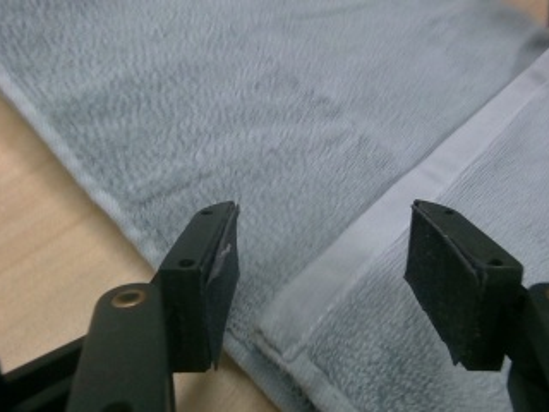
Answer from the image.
Determine whether pixel column 14, row 71 is positioned farther from the camera than pixel column 23, row 340.

yes

Between pixel column 457, row 54 and pixel column 81, row 112, which is at greater depth?

pixel column 457, row 54

Could you work out the distance between pixel column 465, row 342 and pixel column 14, row 71? (Unit: cm)

16 cm

Looking at this photo, what's the depth of pixel column 465, row 342? (Unit: cm)

7 cm

Next, the distance between pixel column 23, row 340 and pixel column 81, row 112. (Unit: cm)

8 cm

how far away is pixel column 352, row 268 from the camera in this shot
(Unit: cm)

11 cm

the depth at pixel column 371, row 315? (Unit: cm)

10 cm

